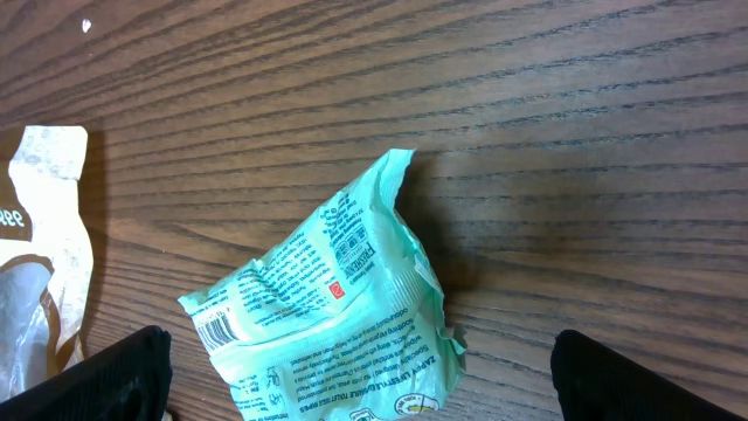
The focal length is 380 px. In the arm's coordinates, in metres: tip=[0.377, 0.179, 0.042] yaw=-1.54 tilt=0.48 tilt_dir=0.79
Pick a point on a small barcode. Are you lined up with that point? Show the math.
Small barcode: pixel (216, 333)
Spot straight below the gripper: (386, 327)
Gap right in the picture ≈ -0.070 m
Gap up in the picture ≈ -0.016 m
Picture right, in the arm's axes = (cos(yaw), sin(yaw)) = (cos(-1.54), sin(-1.54)) = (0.031, -1.000)
Picture up, in the arm's axes = (-sin(yaw), cos(yaw)) = (1.000, 0.031)
Move = gap right × picture right + gap up × picture up = -0.070 × (0.031, -1.000) + (-0.016) × (1.000, 0.031) = (-0.018, 0.070) m
Target = tip + move = (0.377, 0.179) + (-0.018, 0.070) = (0.359, 0.249) m
Length of the move = √((-0.018)² + 0.070²) = 0.072 m
Lined up (within 0.02 m)? 0.072 ≥ 0.02, so no
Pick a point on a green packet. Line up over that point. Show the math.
Green packet: pixel (331, 345)
Spot straight below the gripper: (386, 327)
Gap right in the picture ≈ -0.020 m
Gap up in the picture ≈ -0.011 m
Picture right, in the arm's axes = (cos(yaw), sin(yaw)) = (cos(-1.54), sin(-1.54)) = (0.031, -1.000)
Picture up, in the arm's axes = (-sin(yaw), cos(yaw)) = (1.000, 0.031)
Move = gap right × picture right + gap up × picture up = -0.020 × (0.031, -1.000) + (-0.011) × (1.000, 0.031) = (-0.012, 0.020) m
Target = tip + move = (0.377, 0.179) + (-0.012, 0.020) = (0.365, 0.199) m
Length of the move = √((-0.012)² + 0.020²) = 0.023 m
Already lined up (within 0.02 m)? 0.023 ≥ 0.02, so no
